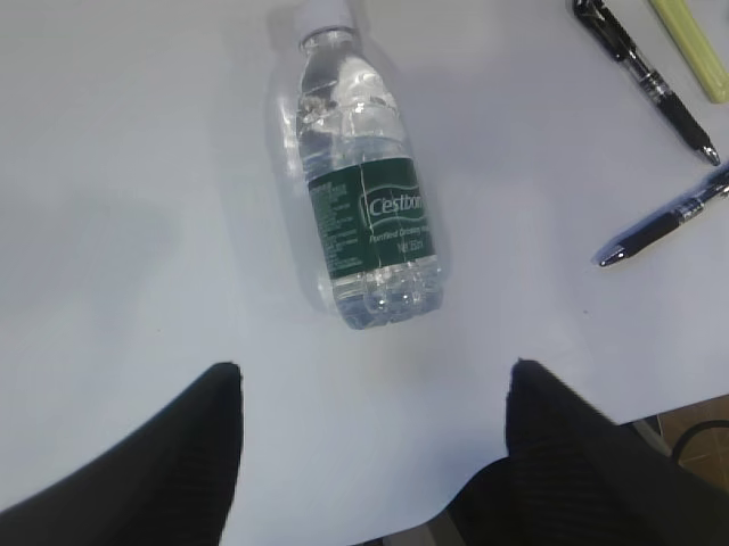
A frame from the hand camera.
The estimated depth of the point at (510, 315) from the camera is 34.3 cm.
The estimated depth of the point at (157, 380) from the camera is 32.4 cm.
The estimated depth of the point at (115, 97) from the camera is 32.6 cm.
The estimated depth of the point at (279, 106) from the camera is 33.4 cm.
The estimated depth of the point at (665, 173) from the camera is 35.4 cm.
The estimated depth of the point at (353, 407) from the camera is 33.3 cm.
